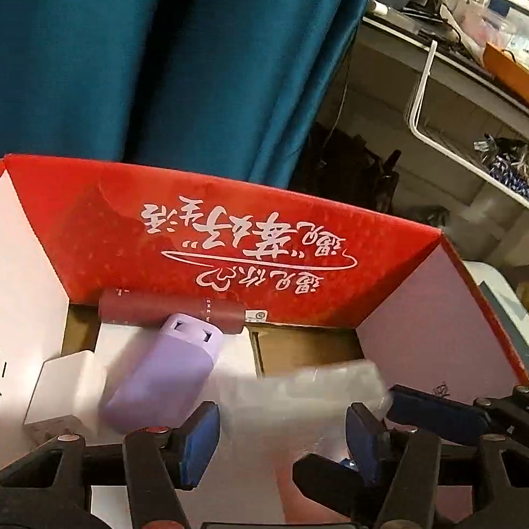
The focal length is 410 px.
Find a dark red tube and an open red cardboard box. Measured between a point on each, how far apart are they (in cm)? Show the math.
Dark red tube: at (138, 309), depth ≈ 25.4 cm
Open red cardboard box: at (234, 253), depth ≈ 25.9 cm
Offset across the image ≈ 7.3 cm
Depth offset = 25.9 − 25.4 = 0.5 cm
Straight-line distance = √(offset across the image² + depth offset²) = √(7.3² + 0.5²) = 7.3 cm
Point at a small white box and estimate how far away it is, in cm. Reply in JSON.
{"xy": [65, 393], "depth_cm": 18.2}
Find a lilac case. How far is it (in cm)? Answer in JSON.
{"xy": [160, 377], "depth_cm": 21.2}
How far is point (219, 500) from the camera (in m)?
0.194
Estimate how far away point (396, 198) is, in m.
0.993
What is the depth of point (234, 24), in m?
0.243
